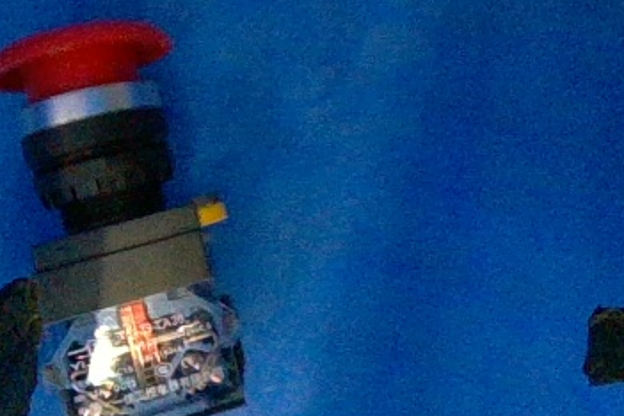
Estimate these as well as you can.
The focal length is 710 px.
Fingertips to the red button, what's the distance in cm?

~5.5 cm

